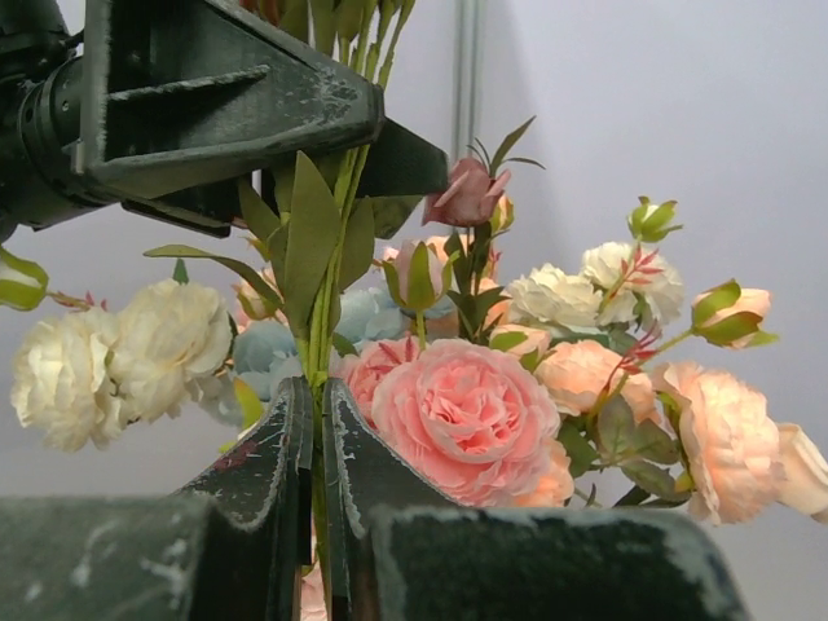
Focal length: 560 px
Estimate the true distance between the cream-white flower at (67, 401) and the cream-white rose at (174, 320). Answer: 6.3 cm
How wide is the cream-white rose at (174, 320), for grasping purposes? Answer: 6.7 cm
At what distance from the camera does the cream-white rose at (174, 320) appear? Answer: 28.2 cm
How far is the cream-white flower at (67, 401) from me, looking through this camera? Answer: 27.0 cm
